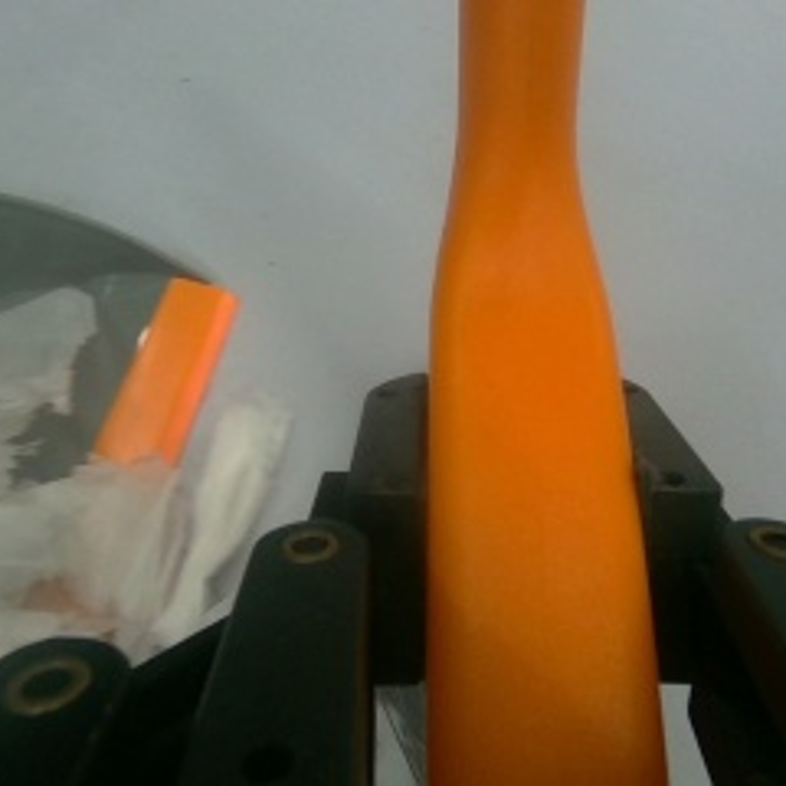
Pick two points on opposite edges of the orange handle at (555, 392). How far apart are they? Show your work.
Actual size ~ 2.2 cm
Edge pixels: (435, 396), (622, 390)
Size in pixels = sqrt((622 - 435)**2 + (396 - 390)**2) = 187 px
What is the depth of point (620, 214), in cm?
18.3
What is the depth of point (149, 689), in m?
0.063
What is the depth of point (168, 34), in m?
0.230
